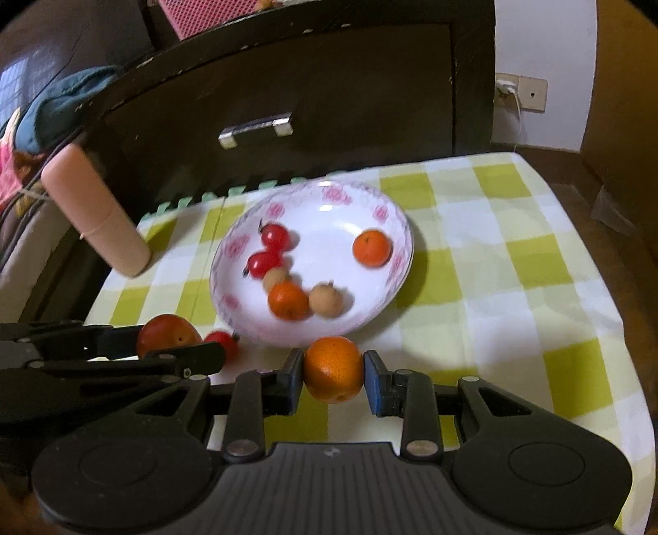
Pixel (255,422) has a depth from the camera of 2.6 inches.
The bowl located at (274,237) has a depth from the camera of 11.2 inches.
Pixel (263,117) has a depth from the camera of 12.2 inches.
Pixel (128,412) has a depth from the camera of 2.4 inches.
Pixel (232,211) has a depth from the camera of 14.4 inches.
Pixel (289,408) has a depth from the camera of 3.9 inches.
